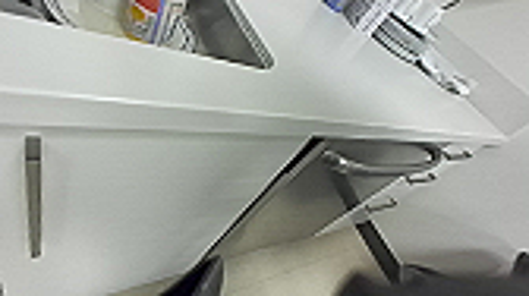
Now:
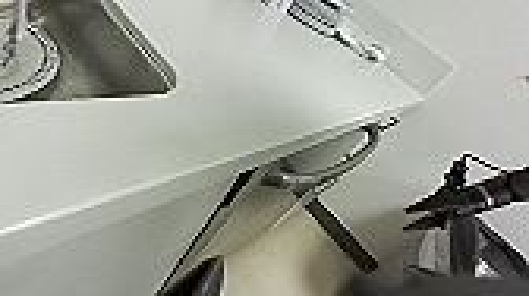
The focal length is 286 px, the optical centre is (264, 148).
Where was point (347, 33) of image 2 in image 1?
[430, 61]
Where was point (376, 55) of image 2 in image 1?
[457, 86]
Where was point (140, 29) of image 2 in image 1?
[254, 28]
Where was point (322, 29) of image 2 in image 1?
[403, 55]
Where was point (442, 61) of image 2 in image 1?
out of view
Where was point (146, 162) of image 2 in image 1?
[247, 102]
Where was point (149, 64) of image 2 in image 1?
[256, 52]
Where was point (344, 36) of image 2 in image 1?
[426, 64]
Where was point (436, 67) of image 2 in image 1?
[526, 109]
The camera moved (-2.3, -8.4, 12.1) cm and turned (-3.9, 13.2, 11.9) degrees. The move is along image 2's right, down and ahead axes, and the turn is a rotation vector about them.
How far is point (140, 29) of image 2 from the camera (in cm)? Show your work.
Match in image 1: (254, 28)
Lens distortion: small
With the camera's turn undone = (254, 28) rotated by (3.9, -13.2, -11.9) degrees = (156, 10)
Disparity in y = 10 − 29 = -19 px
Pixels from centre = 10 − 148 = -138 px
Depth = (focal length × move down − pixels from centre × move ahead) ÷ disparity = (286 × (-8.4) − (-138) × 12.1) ÷ (-19) = (-2402.4 − (-1669.8)) ÷ (-19) = -732.6 ÷ (-19) = 38.6 cm
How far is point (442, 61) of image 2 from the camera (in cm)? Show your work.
Match in image 1: out of view, so can't triangulate
Depth ≈ 118.5 cm
